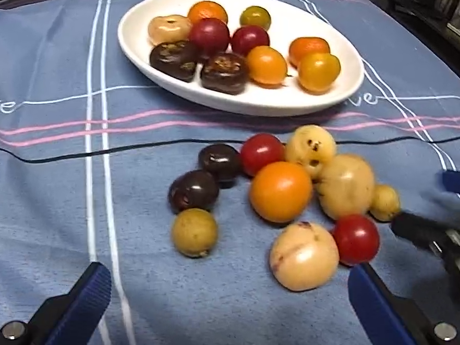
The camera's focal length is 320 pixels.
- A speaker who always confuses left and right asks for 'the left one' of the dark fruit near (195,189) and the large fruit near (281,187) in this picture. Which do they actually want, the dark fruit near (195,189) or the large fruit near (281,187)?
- The large fruit.
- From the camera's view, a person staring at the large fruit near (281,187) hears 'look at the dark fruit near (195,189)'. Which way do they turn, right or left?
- Left.
